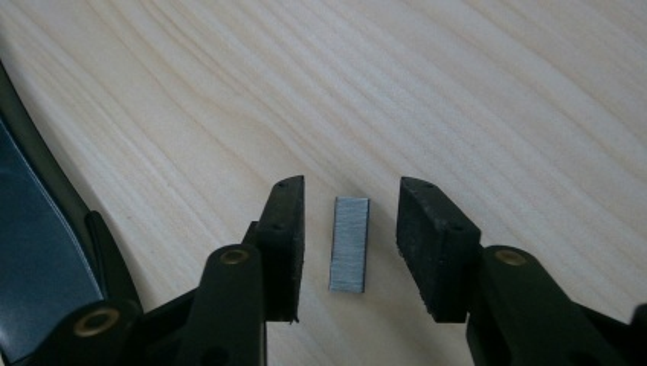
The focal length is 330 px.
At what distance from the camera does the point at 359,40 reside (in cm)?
13.9

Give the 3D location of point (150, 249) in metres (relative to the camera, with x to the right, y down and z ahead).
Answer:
(-0.072, 0.028, 0.138)

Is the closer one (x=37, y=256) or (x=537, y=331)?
(x=537, y=331)

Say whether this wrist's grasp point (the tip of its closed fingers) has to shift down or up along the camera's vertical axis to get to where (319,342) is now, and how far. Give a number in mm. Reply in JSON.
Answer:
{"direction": "down", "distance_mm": 55}

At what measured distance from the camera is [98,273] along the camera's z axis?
125 millimetres

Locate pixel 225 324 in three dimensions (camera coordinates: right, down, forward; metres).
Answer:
(-0.015, 0.022, 0.051)

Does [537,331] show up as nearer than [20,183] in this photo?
Yes

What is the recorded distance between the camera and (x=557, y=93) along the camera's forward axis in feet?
0.42

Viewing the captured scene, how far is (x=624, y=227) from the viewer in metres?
0.12

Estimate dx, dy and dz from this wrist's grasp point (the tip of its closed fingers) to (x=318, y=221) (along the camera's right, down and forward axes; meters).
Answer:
(-0.011, 0.009, 0.020)

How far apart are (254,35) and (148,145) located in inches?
2.60

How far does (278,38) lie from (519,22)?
99 mm

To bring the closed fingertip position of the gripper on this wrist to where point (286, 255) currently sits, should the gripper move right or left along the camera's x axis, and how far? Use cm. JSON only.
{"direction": "left", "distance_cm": 1.7}

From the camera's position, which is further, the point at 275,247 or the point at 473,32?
the point at 473,32

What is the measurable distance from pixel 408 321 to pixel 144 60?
0.16 m

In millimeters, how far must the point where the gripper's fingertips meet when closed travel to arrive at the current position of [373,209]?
22

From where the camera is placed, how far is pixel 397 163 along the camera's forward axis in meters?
0.13

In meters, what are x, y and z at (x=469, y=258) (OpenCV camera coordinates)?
(0.031, 0.016, 0.071)

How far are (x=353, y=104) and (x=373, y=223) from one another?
4.9 cm

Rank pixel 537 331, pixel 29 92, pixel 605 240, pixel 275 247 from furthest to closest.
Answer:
pixel 29 92
pixel 605 240
pixel 275 247
pixel 537 331

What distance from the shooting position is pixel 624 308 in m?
0.12

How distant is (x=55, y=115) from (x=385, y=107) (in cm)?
14.7

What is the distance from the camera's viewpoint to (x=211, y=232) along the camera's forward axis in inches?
5.35

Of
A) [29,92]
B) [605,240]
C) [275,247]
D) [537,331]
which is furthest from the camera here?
[29,92]

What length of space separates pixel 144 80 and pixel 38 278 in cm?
9.0

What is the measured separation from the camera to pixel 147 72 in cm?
14.7

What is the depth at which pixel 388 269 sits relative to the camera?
12.8 centimetres
